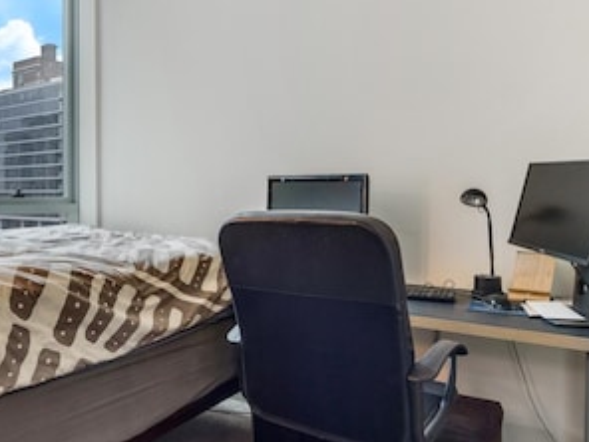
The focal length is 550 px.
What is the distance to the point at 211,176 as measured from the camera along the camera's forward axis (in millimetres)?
3161

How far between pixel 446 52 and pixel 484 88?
0.23m

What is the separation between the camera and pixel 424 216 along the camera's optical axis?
2.63 metres

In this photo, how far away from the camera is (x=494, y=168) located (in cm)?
251

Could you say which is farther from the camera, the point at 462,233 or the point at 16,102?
the point at 16,102

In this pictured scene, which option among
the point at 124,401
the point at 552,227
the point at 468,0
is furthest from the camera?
the point at 468,0

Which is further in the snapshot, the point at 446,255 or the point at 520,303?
the point at 446,255

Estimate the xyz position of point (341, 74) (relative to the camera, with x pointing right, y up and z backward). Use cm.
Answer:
(21, 72, -278)

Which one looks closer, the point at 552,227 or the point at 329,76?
the point at 552,227

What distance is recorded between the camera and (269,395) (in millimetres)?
1598

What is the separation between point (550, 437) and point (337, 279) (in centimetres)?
157

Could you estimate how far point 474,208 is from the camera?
8.34 feet

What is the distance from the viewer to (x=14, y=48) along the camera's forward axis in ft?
10.9

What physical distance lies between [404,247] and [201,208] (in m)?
1.17

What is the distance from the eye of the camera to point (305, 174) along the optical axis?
113 inches

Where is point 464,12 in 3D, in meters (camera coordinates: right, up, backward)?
(0.70, 0.90, -2.53)

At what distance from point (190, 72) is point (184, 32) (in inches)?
9.9

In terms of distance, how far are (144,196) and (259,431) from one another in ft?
5.75

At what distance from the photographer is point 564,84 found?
2394mm

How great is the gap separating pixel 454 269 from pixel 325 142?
839mm

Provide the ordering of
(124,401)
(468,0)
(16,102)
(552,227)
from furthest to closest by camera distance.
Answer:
(16,102) > (468,0) > (552,227) > (124,401)

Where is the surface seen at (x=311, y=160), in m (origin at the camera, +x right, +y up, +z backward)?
(0.06, 0.31, -2.87)

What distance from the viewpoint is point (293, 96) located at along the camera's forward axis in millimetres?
2905
